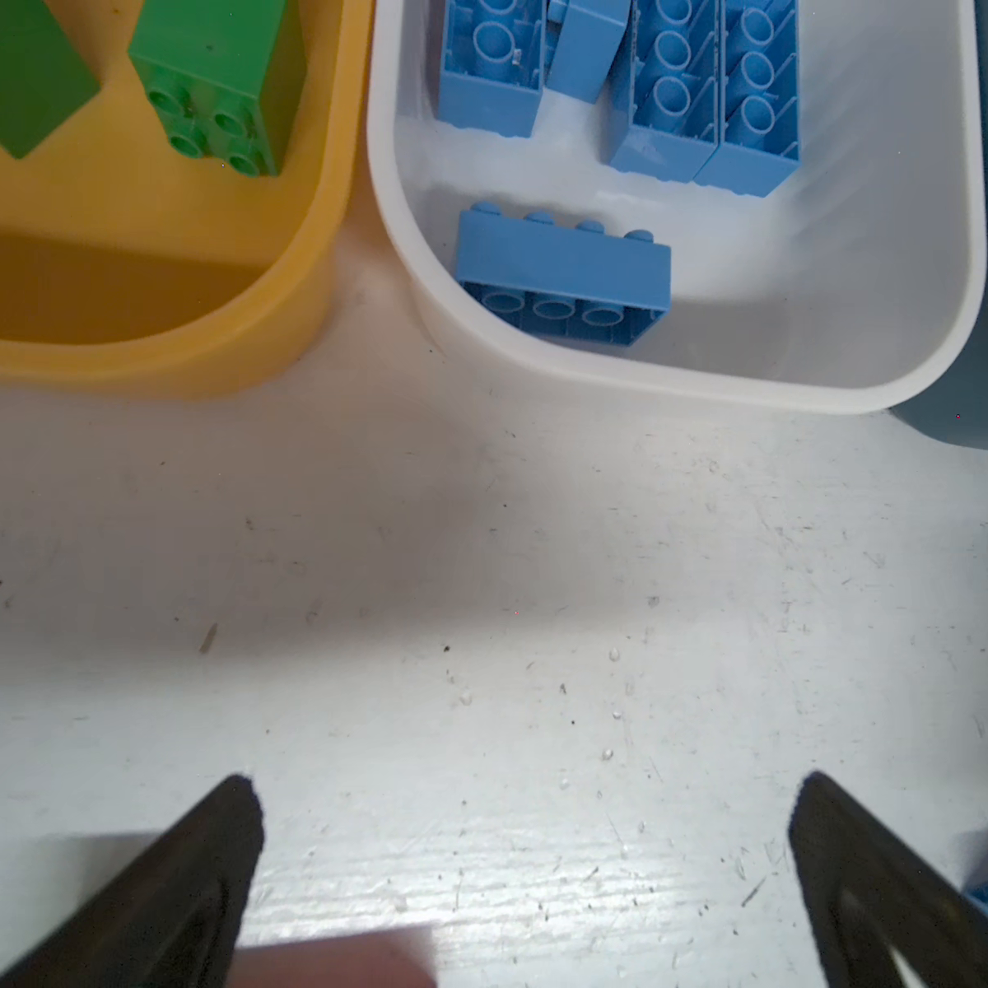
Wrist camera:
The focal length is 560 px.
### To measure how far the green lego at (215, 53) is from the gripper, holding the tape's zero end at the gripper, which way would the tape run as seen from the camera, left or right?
Left.

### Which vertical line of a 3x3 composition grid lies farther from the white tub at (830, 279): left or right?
Left.

